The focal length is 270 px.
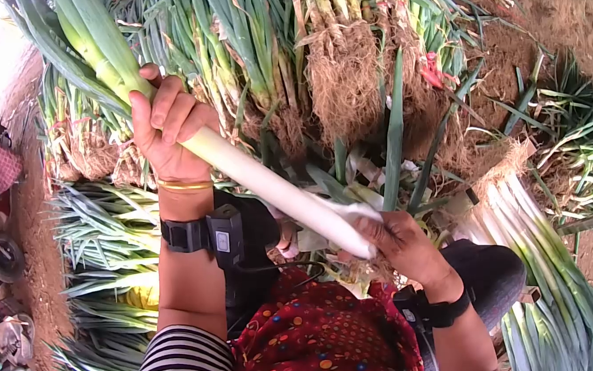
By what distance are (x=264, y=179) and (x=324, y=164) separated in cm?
58.9

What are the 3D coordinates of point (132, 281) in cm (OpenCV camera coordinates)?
(-67.6, 39.5, 92.4)

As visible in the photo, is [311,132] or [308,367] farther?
[311,132]

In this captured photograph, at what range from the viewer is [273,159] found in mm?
831

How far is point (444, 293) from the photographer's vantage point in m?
0.26

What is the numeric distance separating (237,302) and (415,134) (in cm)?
61.3

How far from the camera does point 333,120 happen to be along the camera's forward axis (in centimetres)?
69.0

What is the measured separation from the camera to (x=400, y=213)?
285 millimetres

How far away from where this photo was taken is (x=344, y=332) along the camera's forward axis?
35.5cm

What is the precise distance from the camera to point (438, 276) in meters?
0.26

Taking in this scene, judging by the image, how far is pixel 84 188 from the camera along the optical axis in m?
0.98

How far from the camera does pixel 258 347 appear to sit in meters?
0.35

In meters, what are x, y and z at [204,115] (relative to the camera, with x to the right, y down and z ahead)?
(-0.081, -0.062, 0.227)

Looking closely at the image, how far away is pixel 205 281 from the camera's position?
29.3 cm

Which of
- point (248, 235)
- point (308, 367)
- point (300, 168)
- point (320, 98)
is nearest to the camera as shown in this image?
point (308, 367)

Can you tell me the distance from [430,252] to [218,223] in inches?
8.96

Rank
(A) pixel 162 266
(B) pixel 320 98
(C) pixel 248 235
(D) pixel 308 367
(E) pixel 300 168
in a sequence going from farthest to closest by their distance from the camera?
(E) pixel 300 168, (B) pixel 320 98, (C) pixel 248 235, (A) pixel 162 266, (D) pixel 308 367

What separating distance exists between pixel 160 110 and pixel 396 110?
560mm

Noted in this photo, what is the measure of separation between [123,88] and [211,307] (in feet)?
0.87

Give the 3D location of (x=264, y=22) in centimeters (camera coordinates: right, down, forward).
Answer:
(-9.2, -48.6, 70.4)

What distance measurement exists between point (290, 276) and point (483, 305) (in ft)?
1.28

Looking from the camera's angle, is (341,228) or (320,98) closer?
(341,228)

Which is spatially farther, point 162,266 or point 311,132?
point 311,132
